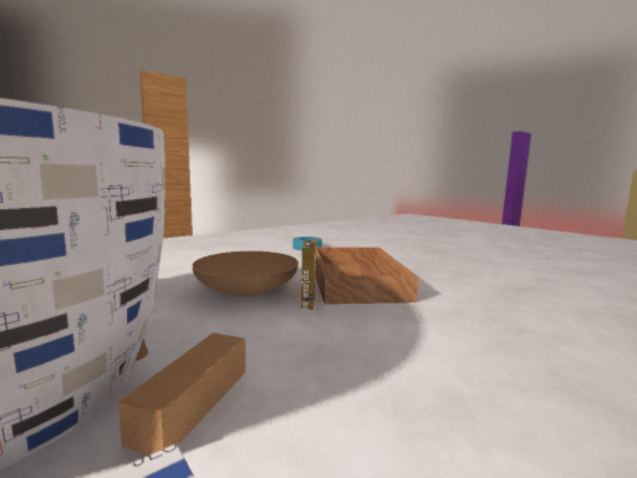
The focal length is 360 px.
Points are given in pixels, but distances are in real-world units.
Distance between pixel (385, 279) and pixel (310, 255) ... 100 millimeters
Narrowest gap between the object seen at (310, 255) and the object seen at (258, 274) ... 12 millimeters
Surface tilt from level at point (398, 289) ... 90°
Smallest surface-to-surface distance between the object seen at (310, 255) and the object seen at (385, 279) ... 9 millimeters
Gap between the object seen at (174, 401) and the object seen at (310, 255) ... 138 millimeters
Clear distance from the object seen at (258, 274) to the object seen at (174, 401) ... 125 millimeters
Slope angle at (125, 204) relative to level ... 87°
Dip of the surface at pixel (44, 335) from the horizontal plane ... 77°
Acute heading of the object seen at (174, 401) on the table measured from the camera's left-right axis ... 73°
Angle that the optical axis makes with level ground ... 11°
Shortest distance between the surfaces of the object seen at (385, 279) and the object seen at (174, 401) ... 165 millimeters
